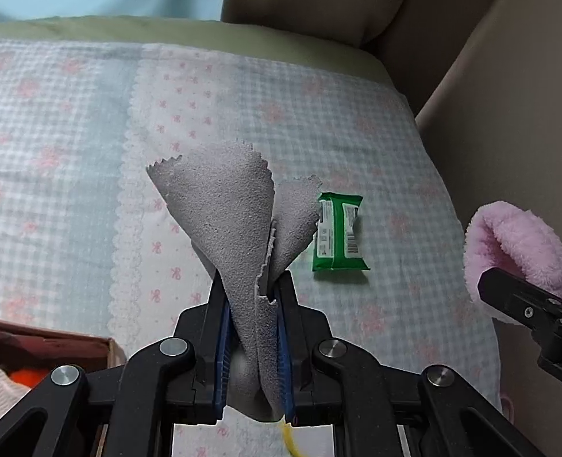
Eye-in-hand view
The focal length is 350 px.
farther from camera: the surface at (166, 36) than the surface at (434, 158)?
nope
Pick the nearer of the surface at (258, 433) and the surface at (74, 344).
the surface at (74, 344)
How far is the surface at (100, 249) from me, looking through this camera? (Unit: cm)
approximately 38.7cm
Which one is less deep in the scene, the surface at (149, 60) or the surface at (266, 19)?
the surface at (149, 60)
I'm wondering how far the surface at (74, 344) is from the surface at (434, 158). (Unit: cm)
approximately 84.2cm
How far apart are the surface at (100, 249) and the surface at (266, 19) in real space, point to point? (Unit: cm)
approximately 56.8cm
What's the length of the vector from the surface at (258, 433) to the surface at (149, 60)? (Unit: cm)
approximately 58.4cm
